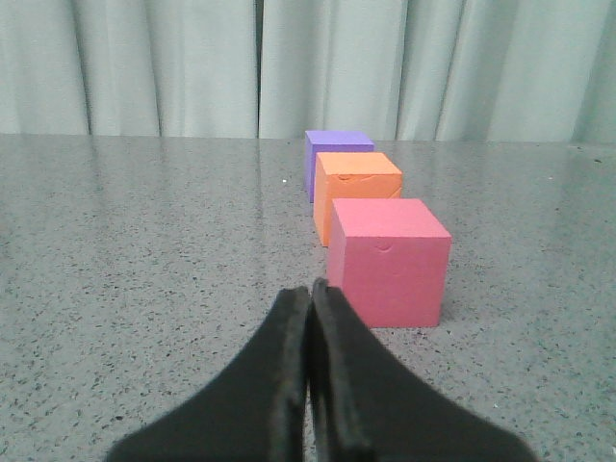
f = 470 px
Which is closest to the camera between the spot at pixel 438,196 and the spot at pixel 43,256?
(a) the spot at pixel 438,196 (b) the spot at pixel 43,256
b
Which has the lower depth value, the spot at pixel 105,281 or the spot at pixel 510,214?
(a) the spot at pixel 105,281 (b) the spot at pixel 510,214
a
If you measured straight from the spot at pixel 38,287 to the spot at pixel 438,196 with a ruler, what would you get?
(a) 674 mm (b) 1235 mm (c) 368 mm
c
